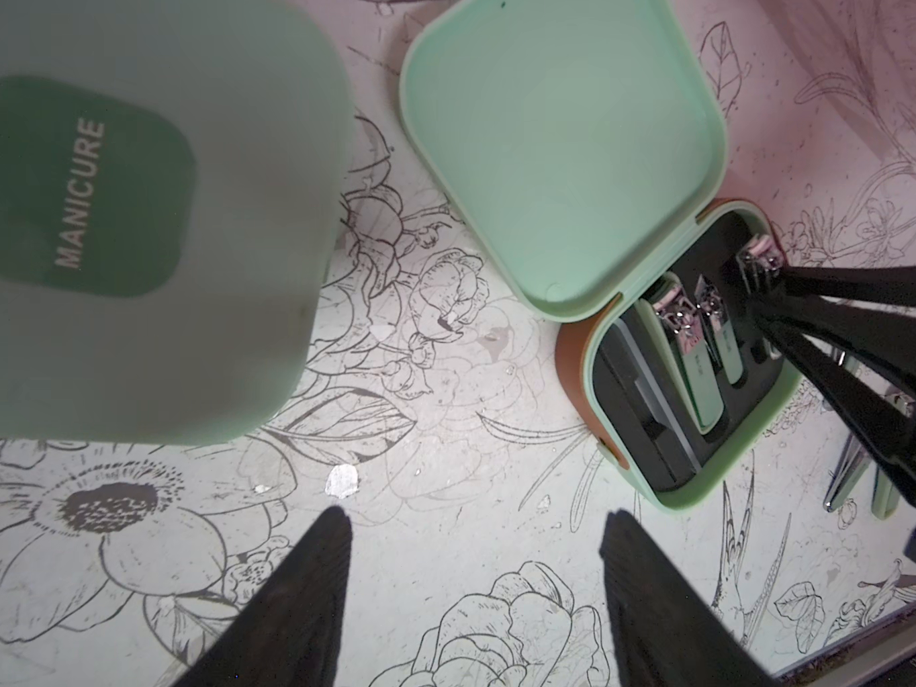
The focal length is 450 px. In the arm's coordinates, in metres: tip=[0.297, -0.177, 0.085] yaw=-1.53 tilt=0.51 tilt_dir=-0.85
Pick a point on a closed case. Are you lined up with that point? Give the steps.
Closed case: at (66, 184)
Going straight down, the gripper lands at: (398, 400)
Offset right in the picture ≈ -0.076 m
Offset up in the picture ≈ 0.069 m
Picture right, in the arm's axes = (cos(yaw), sin(yaw)) = (cos(-1.53), sin(-1.53)) = (0.041, -0.999)
Picture up, in the arm's axes = (-sin(yaw), cos(yaw)) = (0.999, 0.041)
Move = offset right * picture right + offset up * picture up = -0.076 * (0.041, -0.999) + 0.069 * (0.999, 0.041) = (0.066, 0.079) m
New position = tip + move = (0.297, -0.177) + (0.066, 0.079) = (0.363, -0.098) m
Length of the move = sqrt(0.066^2 + 0.079^2) = 0.103 m
Lined up (within 0.02 m)? 0.103 >= 0.02, so no
